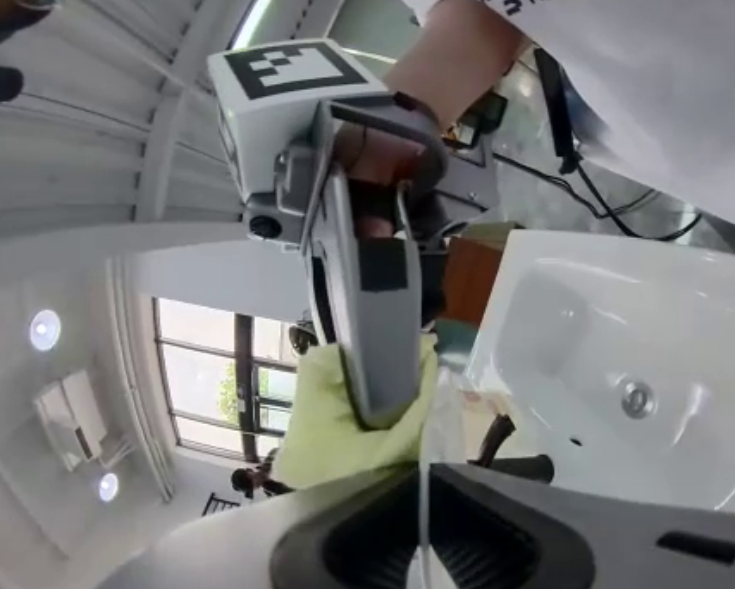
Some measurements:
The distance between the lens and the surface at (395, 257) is 10 cm.
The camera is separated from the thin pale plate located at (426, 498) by 8 cm.
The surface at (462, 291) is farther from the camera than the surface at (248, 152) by 104 cm.
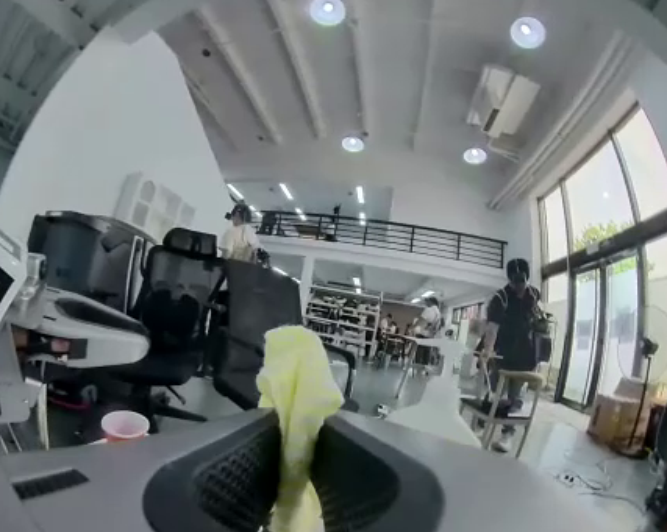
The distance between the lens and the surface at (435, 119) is 506 cm.
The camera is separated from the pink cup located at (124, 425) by 23 cm.
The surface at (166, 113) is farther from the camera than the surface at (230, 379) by 144 cm.
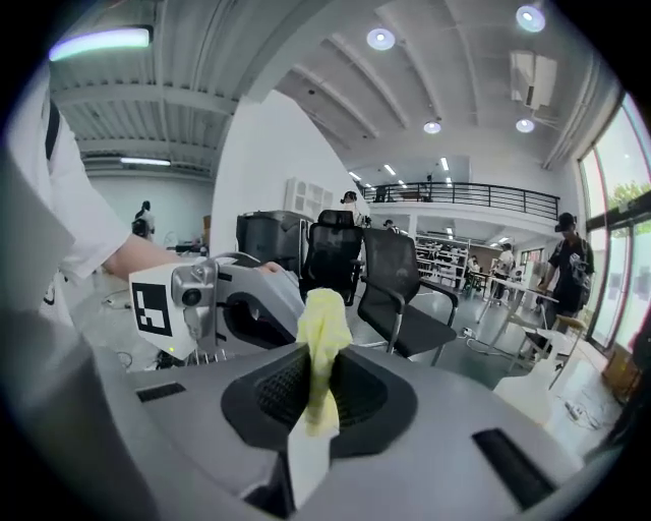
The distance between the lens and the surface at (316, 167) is 283 cm.
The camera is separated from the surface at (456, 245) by 433 cm.
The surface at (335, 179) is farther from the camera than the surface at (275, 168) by 100 cm.
